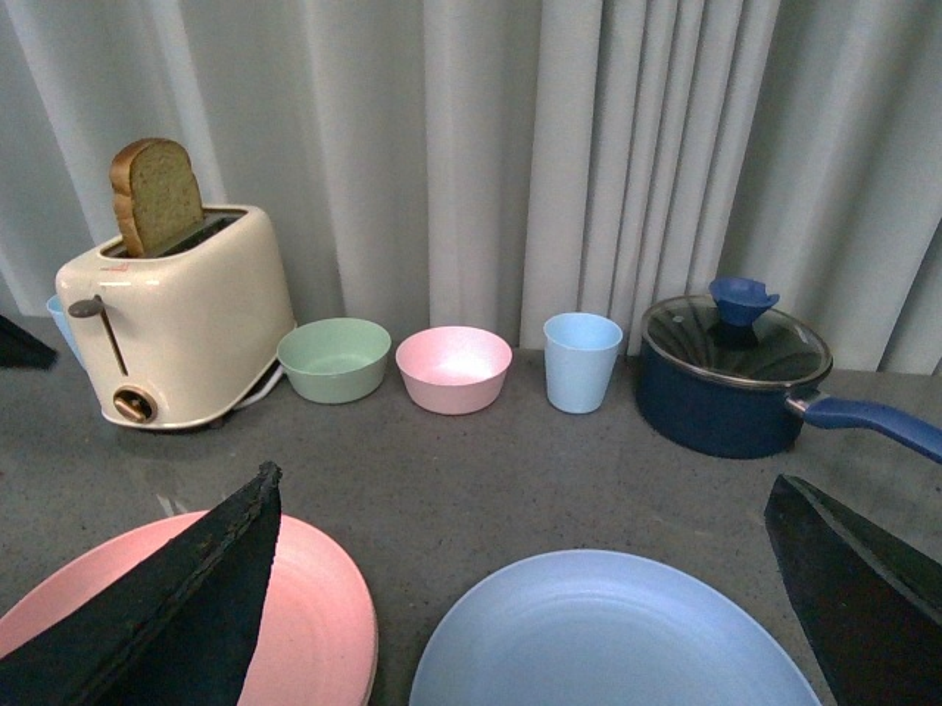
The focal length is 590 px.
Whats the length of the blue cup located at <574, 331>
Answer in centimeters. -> Estimated 10.1 cm.
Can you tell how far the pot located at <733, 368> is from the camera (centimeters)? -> It's 49.4 cm away.
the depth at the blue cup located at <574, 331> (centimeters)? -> The blue cup located at <574, 331> sits about 59.7 cm away.
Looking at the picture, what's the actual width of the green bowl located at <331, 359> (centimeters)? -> About 10.8 cm across.
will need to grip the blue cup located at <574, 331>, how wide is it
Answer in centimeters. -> About 6.3 cm.
